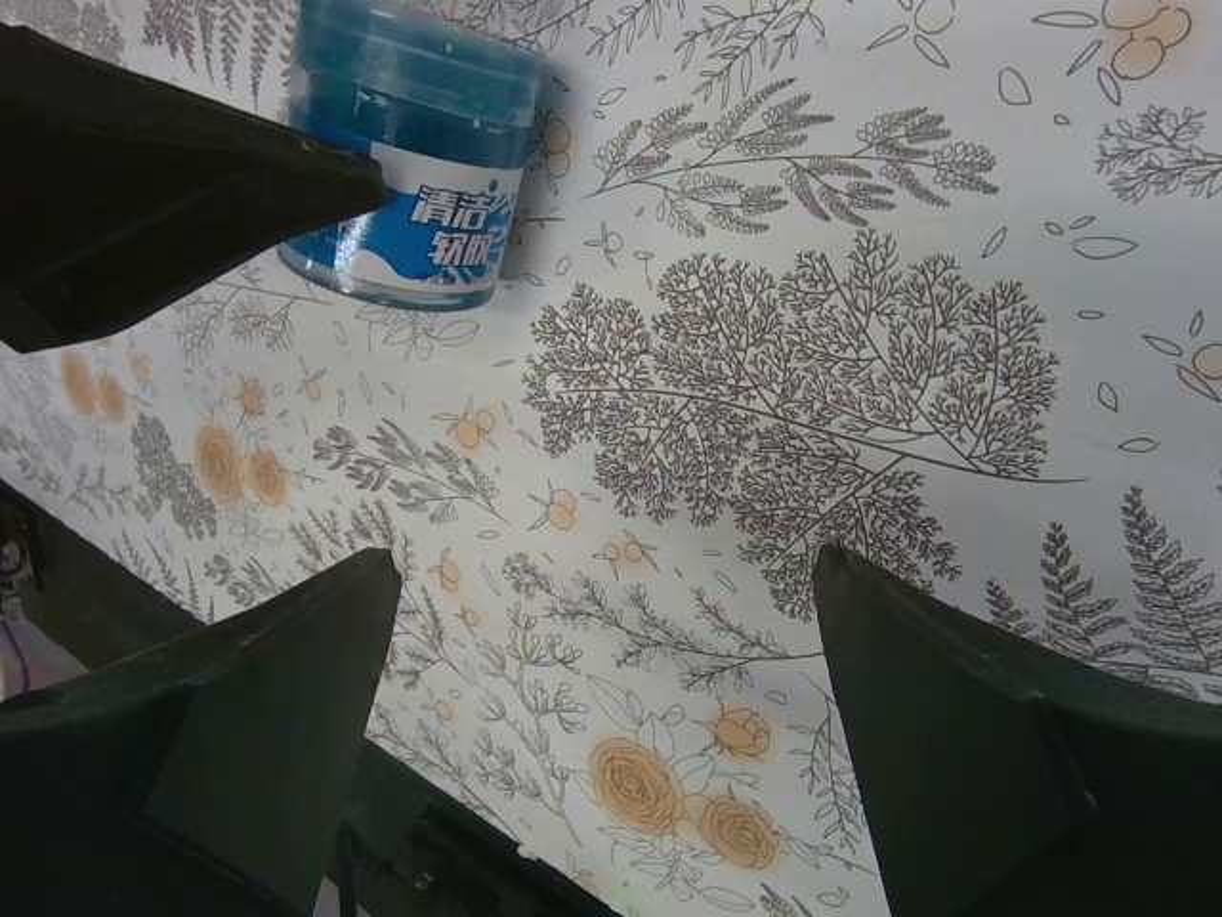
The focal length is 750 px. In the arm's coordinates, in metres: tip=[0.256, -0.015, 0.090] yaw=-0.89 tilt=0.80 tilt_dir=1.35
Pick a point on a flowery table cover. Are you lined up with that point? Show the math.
Flowery table cover: at (863, 272)
Going straight down, the gripper lands at: (759, 470)
Error right in the image ≈ 0.025 m
Error up in the image ≈ 0.055 m
Image right, in the arm's axes = (cos(yaw), sin(yaw)) = (cos(-0.89), sin(-0.89)) = (0.629, -0.777)
Image up, in the arm's axes = (-sin(yaw), cos(yaw)) = (0.777, 0.629)
Move = error right × image right + error up × image up = 0.025 × (0.629, -0.777) + 0.055 × (0.777, 0.629) = (0.058, 0.015) m
Target = tip + move = (0.256, -0.015) + (0.058, 0.015) = (0.314, 0.000) m
Length of the move = √(0.058² + 0.015²) = 0.060 m
Lined up (within 0.02 m)? 0.060 ≥ 0.02, so no
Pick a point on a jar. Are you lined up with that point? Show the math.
Jar: at (430, 96)
Going straight down, the gripper lands at: (759, 470)
Error right in the image ≈ -0.068 m
Error up in the image ≈ 0.097 m
Image right, in the arm's axes = (cos(yaw), sin(yaw)) = (cos(-0.89), sin(-0.89)) = (0.629, -0.777)
Image up, in the arm's axes = (-sin(yaw), cos(yaw)) = (0.777, 0.629)
Move = error right × image right + error up × image up = -0.068 × (0.629, -0.777) + 0.097 × (0.777, 0.629) = (0.033, 0.114) m
Target = tip + move = (0.256, -0.015) + (0.033, 0.114) = (0.289, 0.099) m
Length of the move = √(0.033² + 0.114²) = 0.119 m
Lined up (within 0.02 m)? 0.119 ≥ 0.02, so no
